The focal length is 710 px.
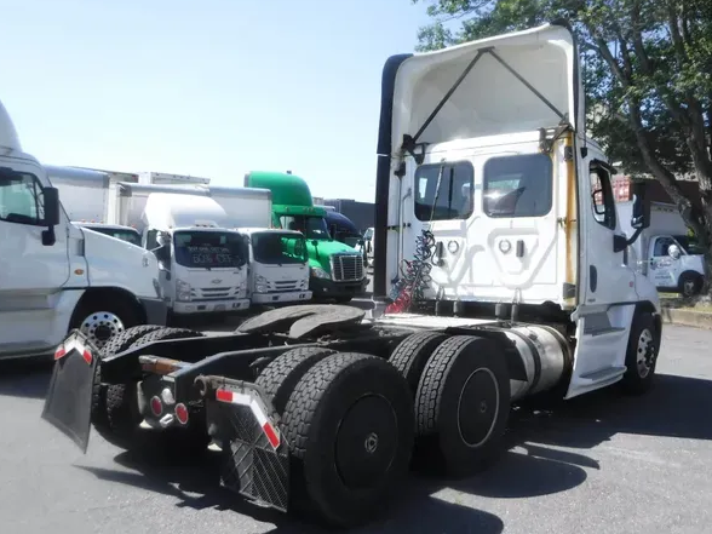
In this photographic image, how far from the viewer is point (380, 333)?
18.8 feet

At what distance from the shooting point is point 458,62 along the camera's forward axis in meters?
7.39

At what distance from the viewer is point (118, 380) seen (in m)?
4.73

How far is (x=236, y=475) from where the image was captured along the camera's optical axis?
3855 mm

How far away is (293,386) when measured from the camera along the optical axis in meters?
3.98

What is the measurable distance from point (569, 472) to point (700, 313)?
1178 cm

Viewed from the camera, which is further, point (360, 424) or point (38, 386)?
point (38, 386)

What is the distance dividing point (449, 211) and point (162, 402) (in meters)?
3.83

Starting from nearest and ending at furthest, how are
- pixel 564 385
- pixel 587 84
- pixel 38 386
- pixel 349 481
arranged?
pixel 349 481, pixel 564 385, pixel 38 386, pixel 587 84

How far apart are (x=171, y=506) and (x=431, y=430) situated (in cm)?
170

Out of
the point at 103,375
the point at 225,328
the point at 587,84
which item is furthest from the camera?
the point at 587,84

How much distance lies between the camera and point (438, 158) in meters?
7.30

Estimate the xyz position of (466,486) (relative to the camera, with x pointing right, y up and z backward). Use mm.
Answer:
(748, -1480, -4782)

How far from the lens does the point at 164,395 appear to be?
14.5ft

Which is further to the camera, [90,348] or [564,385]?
[564,385]

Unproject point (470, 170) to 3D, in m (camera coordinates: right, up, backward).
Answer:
(1.14, 0.96, -7.10)

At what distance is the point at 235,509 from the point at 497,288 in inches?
141

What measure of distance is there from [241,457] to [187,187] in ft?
45.3

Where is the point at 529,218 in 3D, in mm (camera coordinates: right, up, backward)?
(1637, 456, -6691)

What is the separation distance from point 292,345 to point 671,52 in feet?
47.9

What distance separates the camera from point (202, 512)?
424 cm

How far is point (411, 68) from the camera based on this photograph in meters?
7.49

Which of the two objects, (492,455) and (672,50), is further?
(672,50)
